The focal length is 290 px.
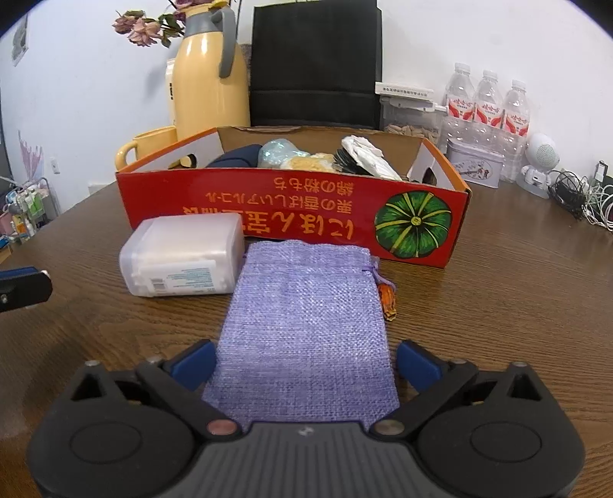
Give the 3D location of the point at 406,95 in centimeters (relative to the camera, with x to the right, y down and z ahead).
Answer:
(15.7, -28.8, 36.8)

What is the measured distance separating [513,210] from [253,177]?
0.388 meters

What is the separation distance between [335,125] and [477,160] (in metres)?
0.267

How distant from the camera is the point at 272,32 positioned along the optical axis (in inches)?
15.68

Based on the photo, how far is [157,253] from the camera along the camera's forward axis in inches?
6.79

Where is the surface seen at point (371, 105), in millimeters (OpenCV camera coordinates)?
(112, -301, 430)

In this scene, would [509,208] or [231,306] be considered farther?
[509,208]

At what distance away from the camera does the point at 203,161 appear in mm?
379

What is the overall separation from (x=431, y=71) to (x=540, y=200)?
341 millimetres

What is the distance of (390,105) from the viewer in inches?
16.19

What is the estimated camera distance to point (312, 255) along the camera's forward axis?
0.664 ft

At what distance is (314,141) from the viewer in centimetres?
38.8

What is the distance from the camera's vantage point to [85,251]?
24.9 cm

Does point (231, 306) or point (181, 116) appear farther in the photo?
point (181, 116)

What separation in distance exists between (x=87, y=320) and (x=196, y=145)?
0.956ft

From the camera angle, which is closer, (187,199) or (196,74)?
(187,199)

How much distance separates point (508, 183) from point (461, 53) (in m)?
0.295

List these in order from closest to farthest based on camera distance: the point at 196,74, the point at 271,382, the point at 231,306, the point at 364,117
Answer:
1. the point at 271,382
2. the point at 231,306
3. the point at 196,74
4. the point at 364,117

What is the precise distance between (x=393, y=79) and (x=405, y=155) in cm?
26.6

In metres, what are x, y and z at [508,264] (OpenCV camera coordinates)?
(0.200, -0.012, 0.232)

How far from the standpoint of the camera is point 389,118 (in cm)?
43.5

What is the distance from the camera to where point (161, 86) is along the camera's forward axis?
62.6cm

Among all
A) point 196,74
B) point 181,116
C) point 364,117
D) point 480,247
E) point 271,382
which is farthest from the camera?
point 364,117
